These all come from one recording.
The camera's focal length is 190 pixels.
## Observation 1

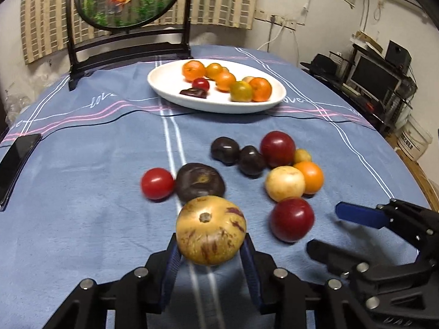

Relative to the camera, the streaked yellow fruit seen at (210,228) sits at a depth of 4 inches.
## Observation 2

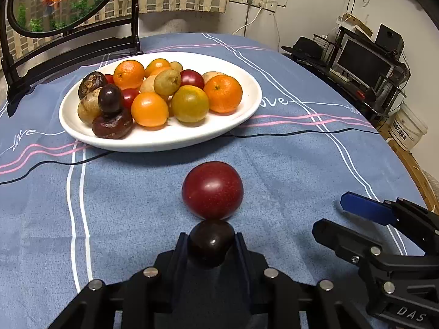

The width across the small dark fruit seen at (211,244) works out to 1 inch.
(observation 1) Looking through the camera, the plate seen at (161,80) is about 12 inches away.
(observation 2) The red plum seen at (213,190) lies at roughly 5 inches from the camera.
